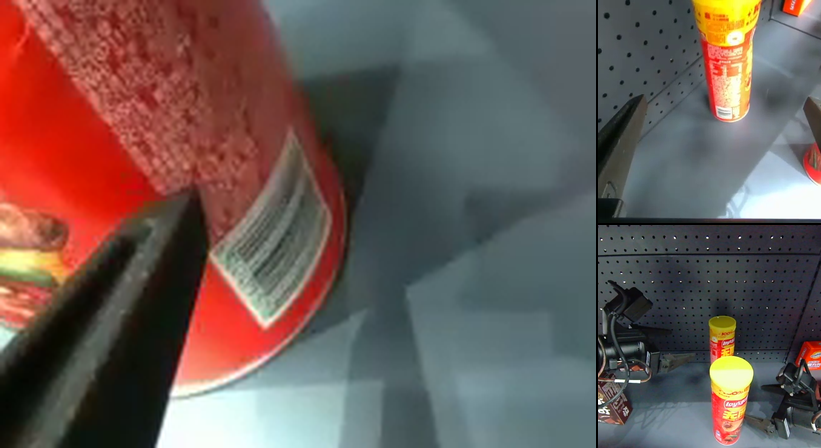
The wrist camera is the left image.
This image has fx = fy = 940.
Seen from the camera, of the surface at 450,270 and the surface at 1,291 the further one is the surface at 450,270.
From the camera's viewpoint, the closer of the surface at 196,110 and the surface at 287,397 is the surface at 196,110.
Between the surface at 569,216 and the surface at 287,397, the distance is 3 in.
